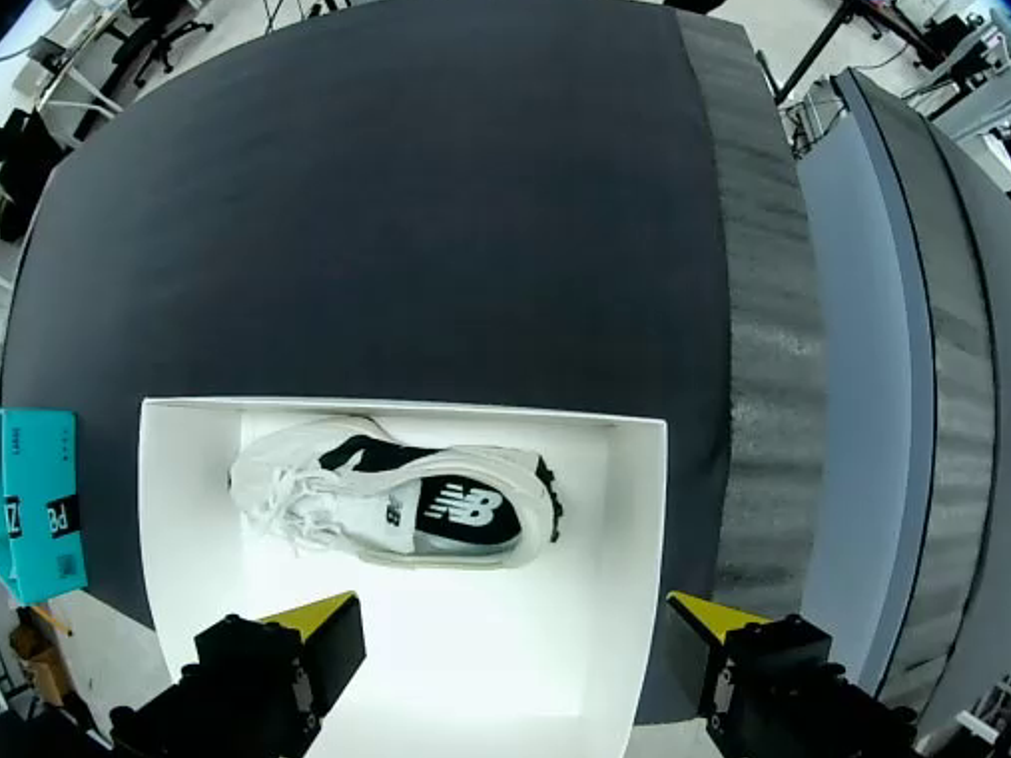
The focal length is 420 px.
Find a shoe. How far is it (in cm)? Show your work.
Pixel: (330, 481)
Opposite edges: (381, 564), (405, 445)
Span in pixels = √((405 - 381)² + (564 - 445)²) = 121 px
Physical span ≈ 9.0 cm
Depth = focal length × physical span / span in pixels = 420 × 9.0 / 121 = 31.2 cm
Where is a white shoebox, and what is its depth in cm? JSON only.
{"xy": [489, 701], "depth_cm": 36.6}
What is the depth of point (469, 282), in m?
0.363
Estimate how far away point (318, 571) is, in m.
0.369
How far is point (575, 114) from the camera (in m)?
0.357
